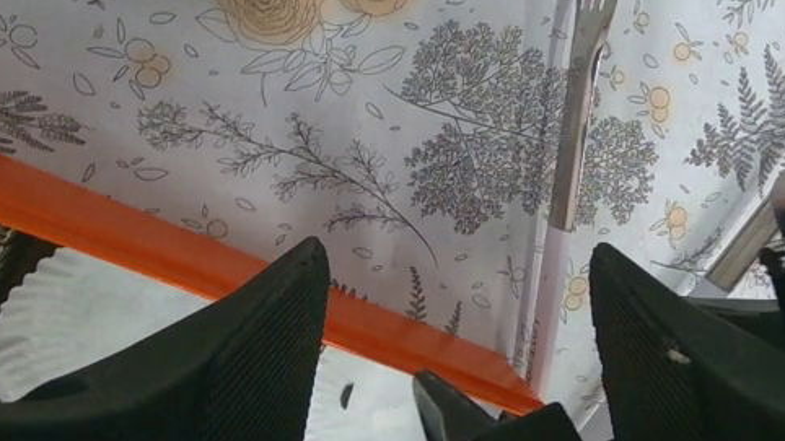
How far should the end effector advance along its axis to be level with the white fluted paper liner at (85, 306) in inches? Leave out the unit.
1.6

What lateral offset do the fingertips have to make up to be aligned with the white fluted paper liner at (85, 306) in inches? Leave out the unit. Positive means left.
5.4

